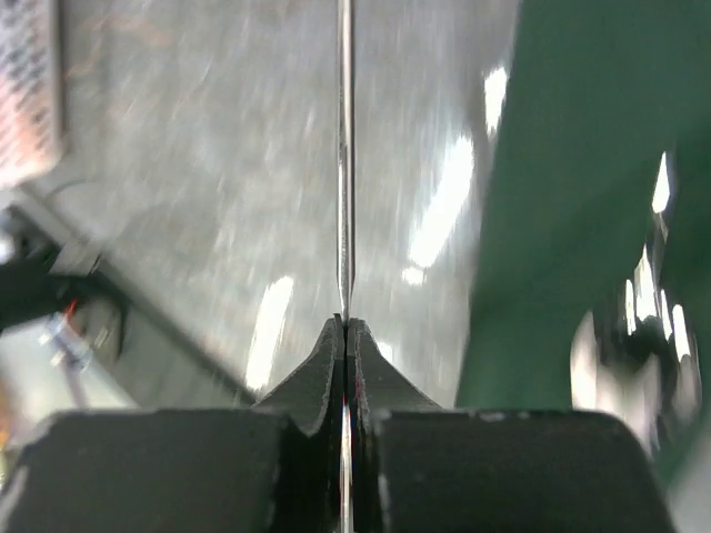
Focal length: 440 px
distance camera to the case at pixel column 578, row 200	0.14m.
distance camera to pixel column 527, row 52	0.14m.
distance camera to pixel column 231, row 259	0.27m.
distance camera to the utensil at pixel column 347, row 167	0.20m.
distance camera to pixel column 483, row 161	0.17m.
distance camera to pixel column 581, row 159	0.13m.
